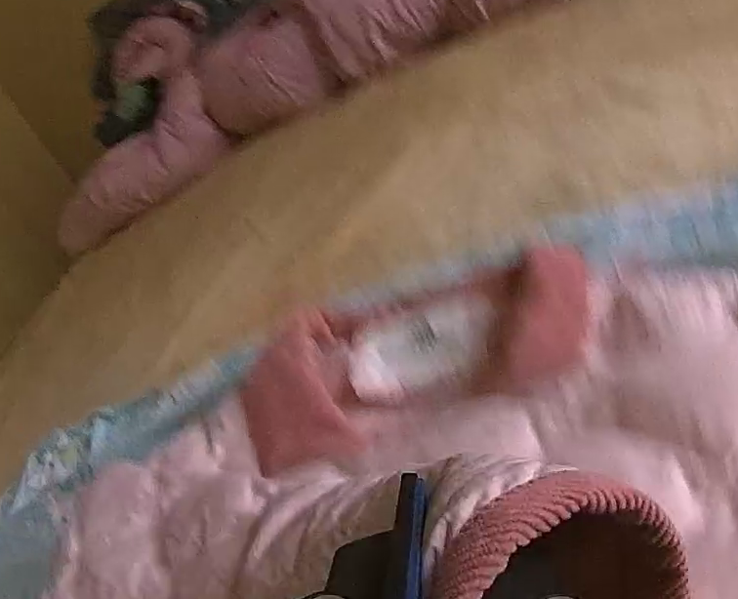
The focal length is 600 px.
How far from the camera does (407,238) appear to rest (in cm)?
57.1

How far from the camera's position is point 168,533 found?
11.72 inches

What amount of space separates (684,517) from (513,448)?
0.270 ft

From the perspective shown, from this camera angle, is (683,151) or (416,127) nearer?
(683,151)

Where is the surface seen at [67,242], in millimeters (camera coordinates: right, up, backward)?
(-816, 164, -1474)

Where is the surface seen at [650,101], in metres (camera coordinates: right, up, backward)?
(0.283, 0.210, -0.548)

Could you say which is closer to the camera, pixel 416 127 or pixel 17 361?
pixel 416 127

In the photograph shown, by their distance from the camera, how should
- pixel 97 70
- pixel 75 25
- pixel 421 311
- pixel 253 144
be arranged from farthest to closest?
pixel 75 25
pixel 97 70
pixel 253 144
pixel 421 311

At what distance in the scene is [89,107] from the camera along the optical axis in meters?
2.36

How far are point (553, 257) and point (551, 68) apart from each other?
506mm

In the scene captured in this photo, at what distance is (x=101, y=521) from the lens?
1.104ft

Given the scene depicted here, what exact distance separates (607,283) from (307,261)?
372 mm

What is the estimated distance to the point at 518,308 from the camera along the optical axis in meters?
0.34

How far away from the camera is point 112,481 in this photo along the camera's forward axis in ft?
1.21

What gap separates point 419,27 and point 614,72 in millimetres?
555

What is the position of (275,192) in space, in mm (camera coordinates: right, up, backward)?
(-149, 169, -933)

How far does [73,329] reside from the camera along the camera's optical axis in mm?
1055

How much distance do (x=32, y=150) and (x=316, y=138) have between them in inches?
83.95

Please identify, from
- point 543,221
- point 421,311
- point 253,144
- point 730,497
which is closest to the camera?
point 730,497

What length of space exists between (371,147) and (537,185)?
0.38 meters

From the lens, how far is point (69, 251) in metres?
1.48

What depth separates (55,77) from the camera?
228.6 centimetres

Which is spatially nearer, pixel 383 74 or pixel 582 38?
pixel 582 38
